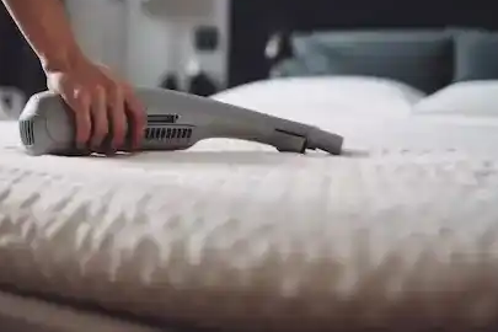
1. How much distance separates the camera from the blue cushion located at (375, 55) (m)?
That's 4.18 m.
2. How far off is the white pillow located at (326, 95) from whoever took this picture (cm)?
That's 381 cm.
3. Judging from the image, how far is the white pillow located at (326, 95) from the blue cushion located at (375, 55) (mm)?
Approximately 434 mm.
